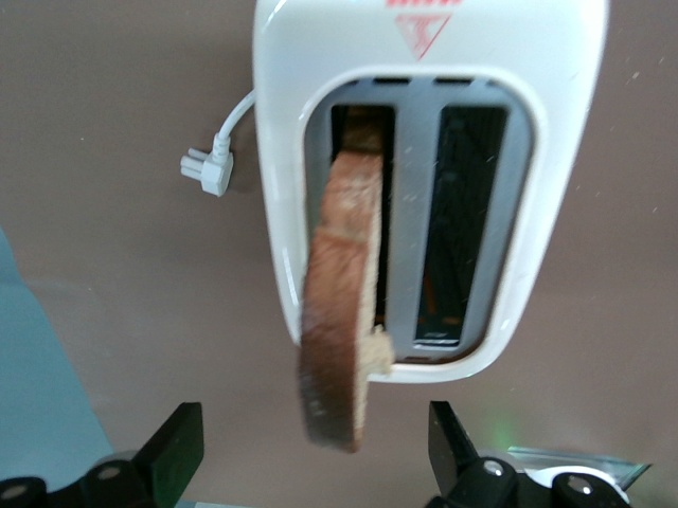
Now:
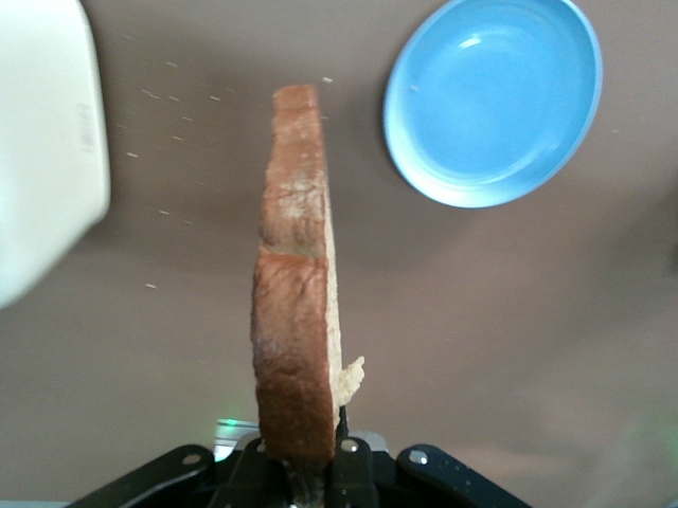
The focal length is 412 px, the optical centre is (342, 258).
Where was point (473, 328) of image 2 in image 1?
out of view
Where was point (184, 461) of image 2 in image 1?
on the gripper
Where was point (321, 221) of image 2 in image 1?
moved
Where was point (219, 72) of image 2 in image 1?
[656, 37]
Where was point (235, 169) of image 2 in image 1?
[630, 166]
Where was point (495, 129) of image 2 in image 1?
out of view
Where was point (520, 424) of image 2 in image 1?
out of view
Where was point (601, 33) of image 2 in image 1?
out of view
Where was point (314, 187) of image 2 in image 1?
moved
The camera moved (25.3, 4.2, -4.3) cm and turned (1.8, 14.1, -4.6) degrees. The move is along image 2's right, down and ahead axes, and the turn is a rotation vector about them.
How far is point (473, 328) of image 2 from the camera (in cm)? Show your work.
Same point in image 1: out of view, so can't triangulate
Depth ≈ 56.4 cm
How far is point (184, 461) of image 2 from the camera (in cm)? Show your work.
Same point in image 1: it moves with the camera, so can't triangulate
Depth ≈ 10.7 cm
